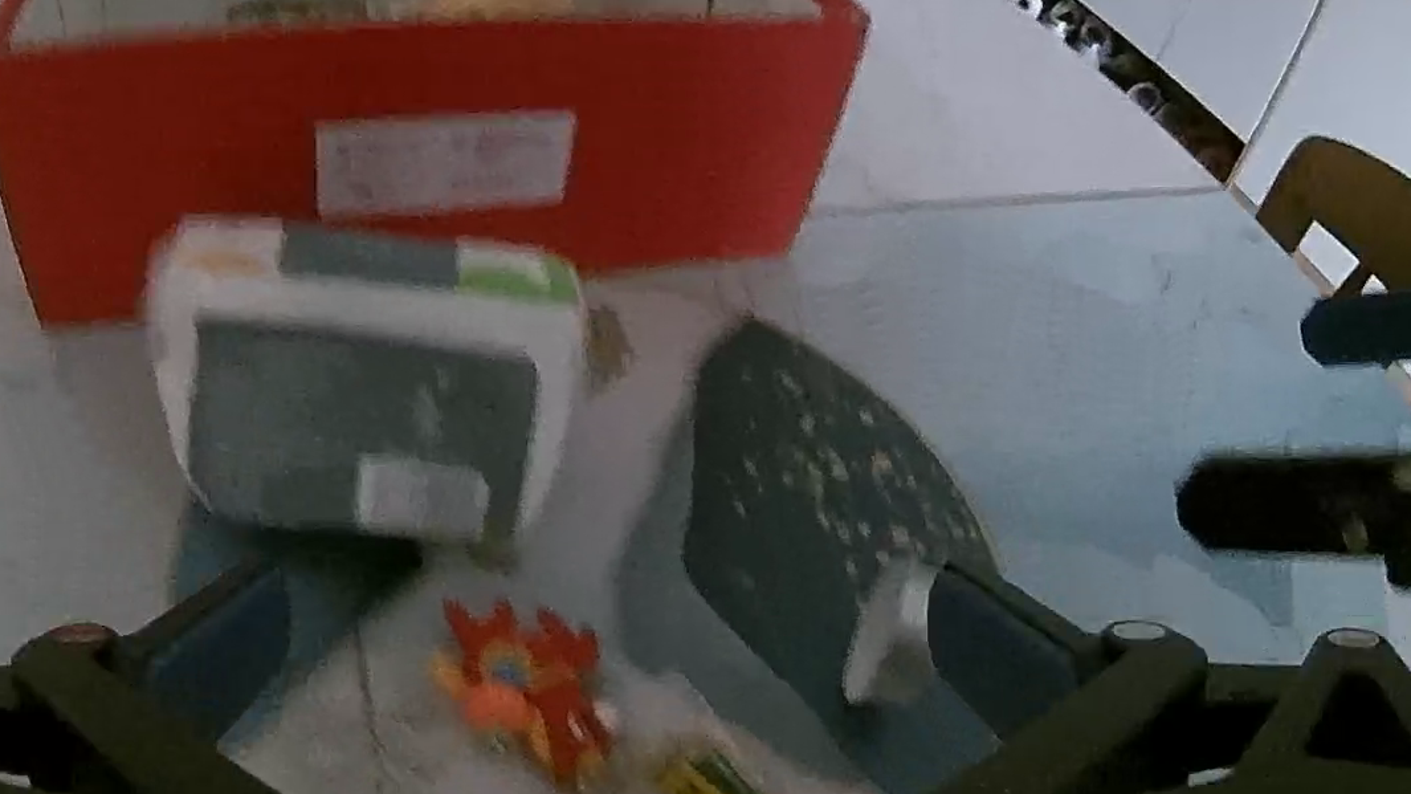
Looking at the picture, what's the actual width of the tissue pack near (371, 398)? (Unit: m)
0.077 m
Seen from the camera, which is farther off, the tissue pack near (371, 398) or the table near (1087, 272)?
the table
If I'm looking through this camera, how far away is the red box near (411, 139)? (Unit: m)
0.291 m
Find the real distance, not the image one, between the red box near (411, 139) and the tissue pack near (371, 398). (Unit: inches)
3.4 in
